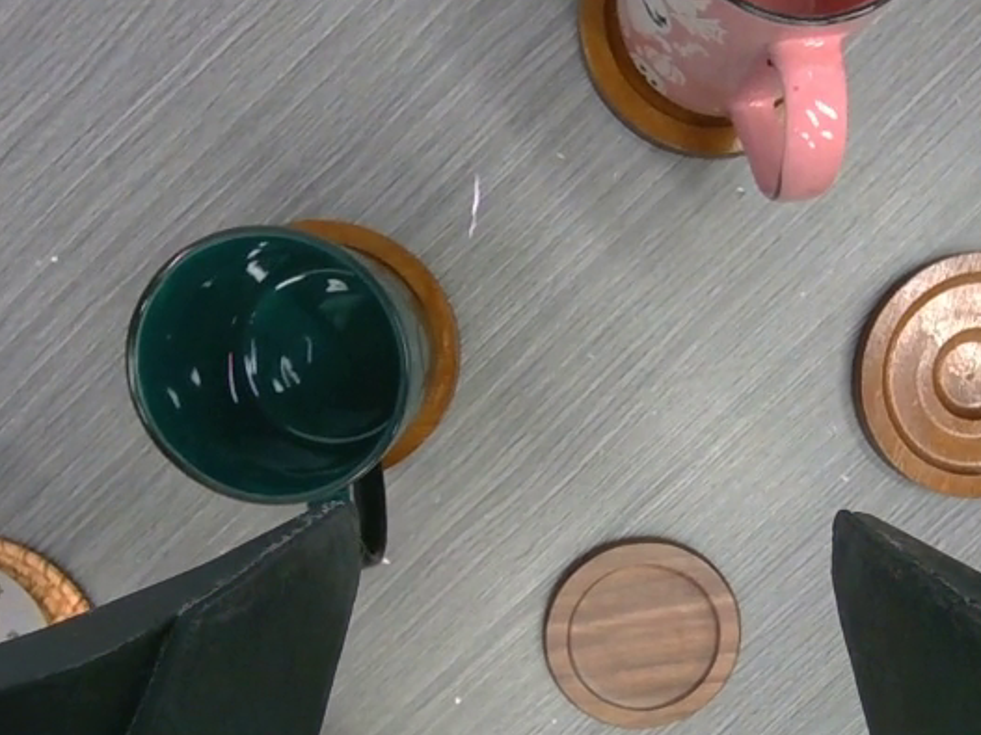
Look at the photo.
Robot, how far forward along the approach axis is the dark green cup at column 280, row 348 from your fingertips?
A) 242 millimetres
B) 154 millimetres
B) 154 millimetres
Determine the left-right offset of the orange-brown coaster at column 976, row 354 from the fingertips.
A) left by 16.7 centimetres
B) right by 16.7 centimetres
B) right by 16.7 centimetres
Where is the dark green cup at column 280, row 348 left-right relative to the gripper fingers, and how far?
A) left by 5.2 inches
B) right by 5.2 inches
A) left by 5.2 inches
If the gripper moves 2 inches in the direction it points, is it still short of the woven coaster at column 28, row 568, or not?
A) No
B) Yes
B) Yes
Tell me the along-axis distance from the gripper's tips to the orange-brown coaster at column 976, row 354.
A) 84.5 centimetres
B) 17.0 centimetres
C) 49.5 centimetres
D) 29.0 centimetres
B) 17.0 centimetres
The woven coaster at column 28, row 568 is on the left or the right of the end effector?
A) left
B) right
A) left
